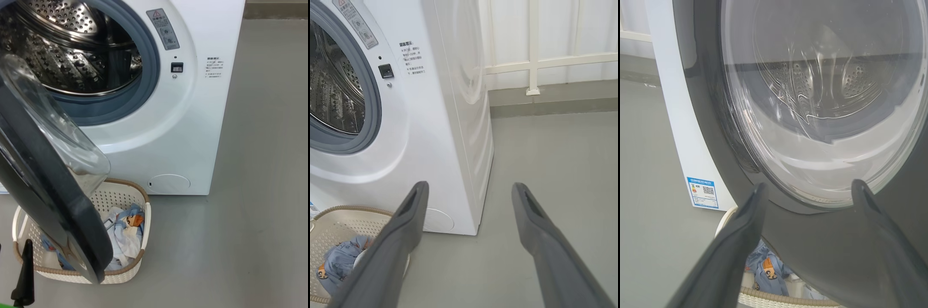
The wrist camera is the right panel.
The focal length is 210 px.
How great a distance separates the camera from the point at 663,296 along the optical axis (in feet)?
1.578

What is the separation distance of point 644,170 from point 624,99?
1.893 feet

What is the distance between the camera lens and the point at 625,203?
65.9cm

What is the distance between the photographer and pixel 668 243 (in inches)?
22.56

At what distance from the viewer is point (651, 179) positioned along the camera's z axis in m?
0.736

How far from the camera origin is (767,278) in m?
0.437

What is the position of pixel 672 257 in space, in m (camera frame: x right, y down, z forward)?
(-0.232, 0.239, 0.546)

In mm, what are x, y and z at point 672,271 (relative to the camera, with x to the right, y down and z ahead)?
(-223, 261, 520)

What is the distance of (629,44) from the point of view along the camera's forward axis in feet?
4.269

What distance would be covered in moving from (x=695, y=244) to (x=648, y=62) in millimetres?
1179

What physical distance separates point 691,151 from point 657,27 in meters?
0.245

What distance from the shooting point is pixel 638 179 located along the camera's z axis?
2.407 ft

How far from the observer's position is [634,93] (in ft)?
3.964

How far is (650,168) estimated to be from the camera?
778 mm

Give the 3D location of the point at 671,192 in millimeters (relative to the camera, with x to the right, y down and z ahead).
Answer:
(-298, 115, 698)
